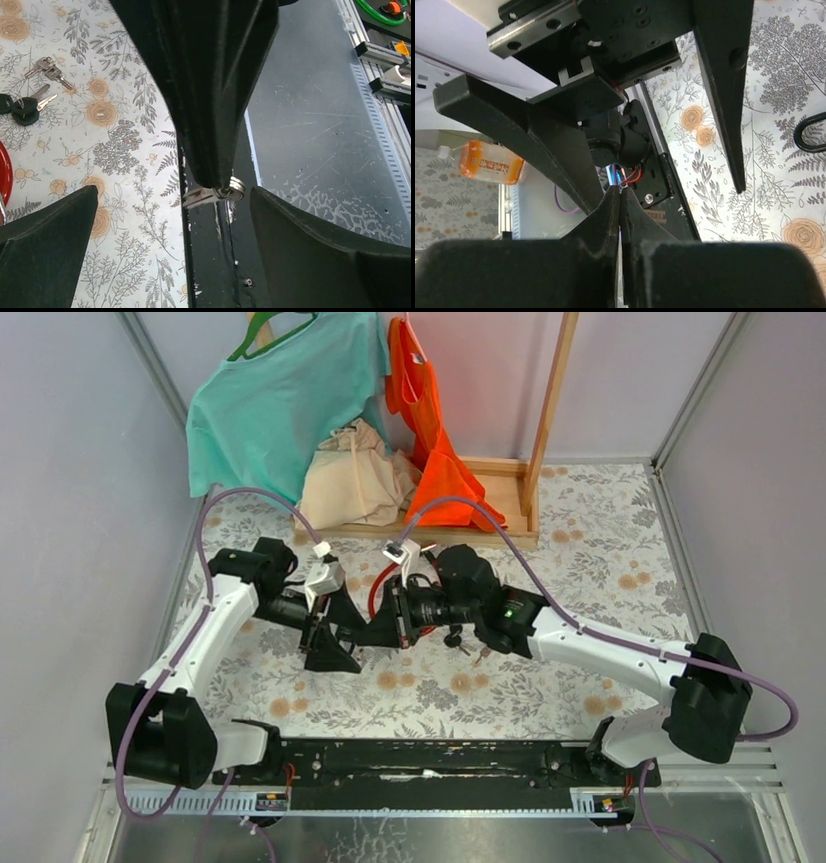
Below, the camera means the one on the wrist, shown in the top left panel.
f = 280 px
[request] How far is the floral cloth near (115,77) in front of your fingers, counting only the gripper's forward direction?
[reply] 27.1 cm
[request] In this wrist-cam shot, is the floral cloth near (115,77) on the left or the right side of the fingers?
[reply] Left
